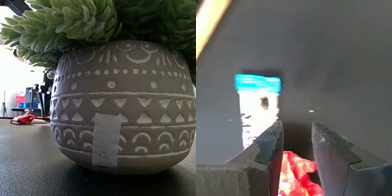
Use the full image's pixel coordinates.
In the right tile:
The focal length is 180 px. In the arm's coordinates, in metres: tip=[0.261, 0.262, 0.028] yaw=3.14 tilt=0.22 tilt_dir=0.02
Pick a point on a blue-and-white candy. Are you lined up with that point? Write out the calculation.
Blue-and-white candy: at (258, 103)
Where the gripper would land: (305, 108)
Offset right in the picture ≈ -0.036 m
Offset up in the picture ≈ 0.006 m
Picture right, in the arm's axes = (cos(yaw), sin(yaw)) = (cos(3.14), sin(3.14)) = (-1.000, 0.002)
Picture up, in the arm's axes = (-sin(yaw), cos(yaw)) = (-0.002, -1.000)
Move = offset right * picture right + offset up * picture up = -0.036 * (-1.000, 0.002) + 0.006 * (-0.002, -1.000) = (0.036, -0.006) m
Goal = tip + move = (0.261, 0.262) + (0.036, -0.006) = (0.297, 0.256) m
Distance to move = sqrt(0.036^2 + (-0.006)^2) = 0.036 m
Lined up (within 0.02 m)? 0.036 >= 0.02, so no
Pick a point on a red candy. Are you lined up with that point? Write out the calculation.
Red candy: at (295, 174)
Where the gripper would land: (305, 108)
Offset right in the picture ≈ -0.004 m
Offset up in the picture ≈ -0.047 m
Picture right, in the arm's axes = (cos(yaw), sin(yaw)) = (cos(3.14), sin(3.14)) = (-1.000, 0.002)
Picture up, in the arm's axes = (-sin(yaw), cos(yaw)) = (-0.002, -1.000)
Move = offset right * picture right + offset up * picture up = -0.004 * (-1.000, 0.002) + (-0.047) * (-0.002, -1.000) = (0.004, 0.047) m
Goal = tip + move = (0.261, 0.262) + (0.004, 0.047) = (0.265, 0.309) m
Distance to move = sqrt(0.004^2 + 0.047^2) = 0.047 m
Lined up (within 0.02 m)? 0.047 >= 0.02, so no
